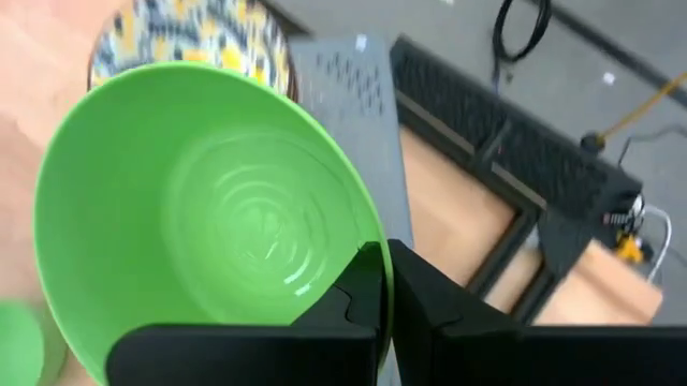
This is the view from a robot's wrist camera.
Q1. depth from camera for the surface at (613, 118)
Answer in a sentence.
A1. Measured from the camera, the surface at (613, 118) is 49.0 inches away.

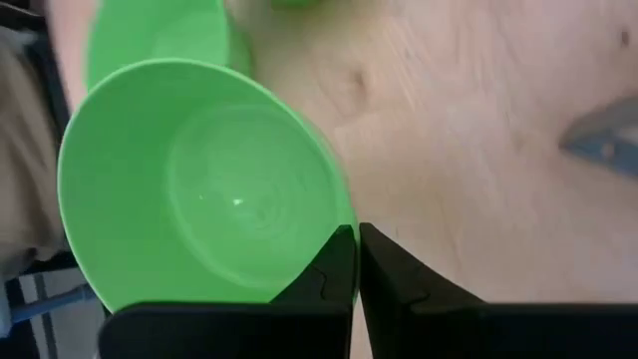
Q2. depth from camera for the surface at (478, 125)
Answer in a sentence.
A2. Measured from the camera, the surface at (478, 125) is 6.7 inches away.

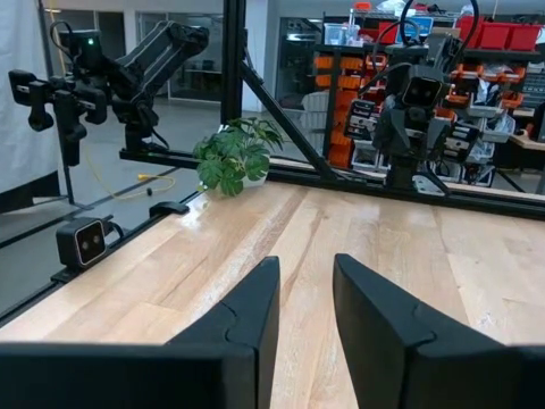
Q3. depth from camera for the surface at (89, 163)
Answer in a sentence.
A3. Measured from the camera, the surface at (89, 163) is 151.3 inches away.

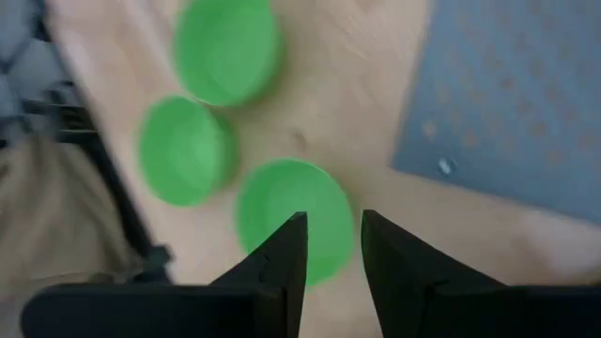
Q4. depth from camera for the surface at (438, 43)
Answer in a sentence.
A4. Measured from the camera, the surface at (438, 43) is 9.9 inches away.

